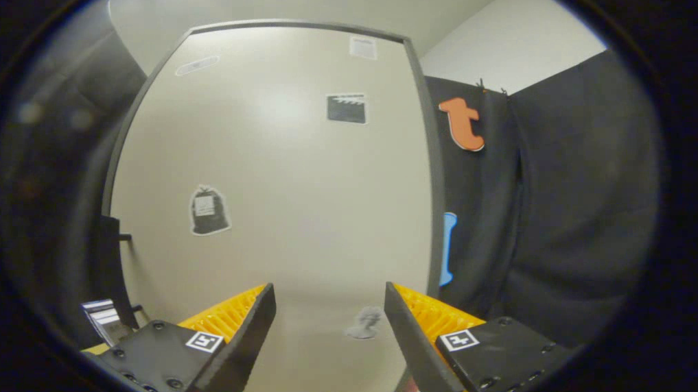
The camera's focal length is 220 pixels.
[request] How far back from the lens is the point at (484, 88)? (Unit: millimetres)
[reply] 857 mm
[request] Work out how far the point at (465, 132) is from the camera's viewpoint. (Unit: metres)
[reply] 0.802 m
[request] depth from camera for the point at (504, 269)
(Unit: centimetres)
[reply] 64.2 cm
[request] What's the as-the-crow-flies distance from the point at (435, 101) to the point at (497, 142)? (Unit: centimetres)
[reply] 33.2 cm
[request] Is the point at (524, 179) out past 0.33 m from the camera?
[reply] Yes
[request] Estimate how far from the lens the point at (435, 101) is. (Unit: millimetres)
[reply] 854 mm
